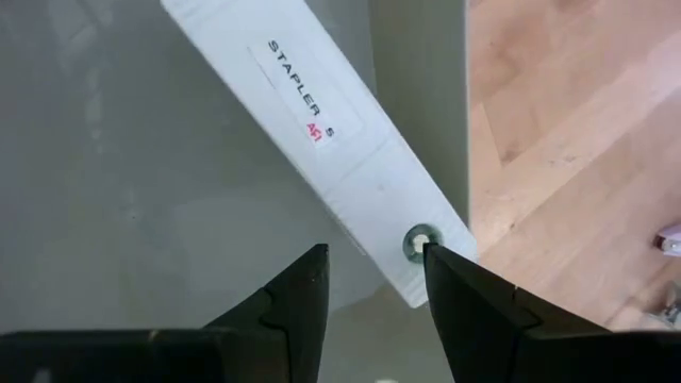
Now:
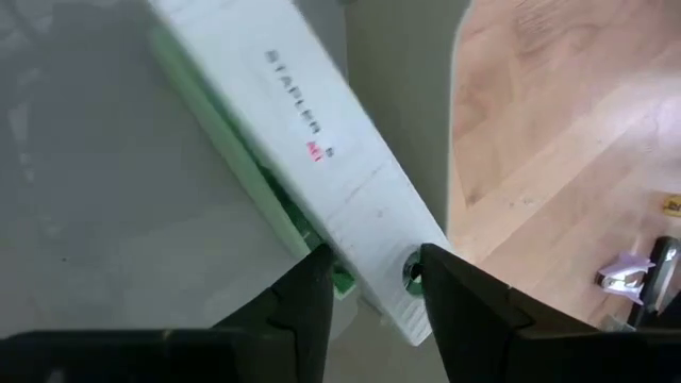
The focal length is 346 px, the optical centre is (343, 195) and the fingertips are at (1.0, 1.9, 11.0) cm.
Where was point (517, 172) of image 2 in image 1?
[558, 128]
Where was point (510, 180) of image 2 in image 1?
[549, 136]
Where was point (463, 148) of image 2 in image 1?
[496, 104]
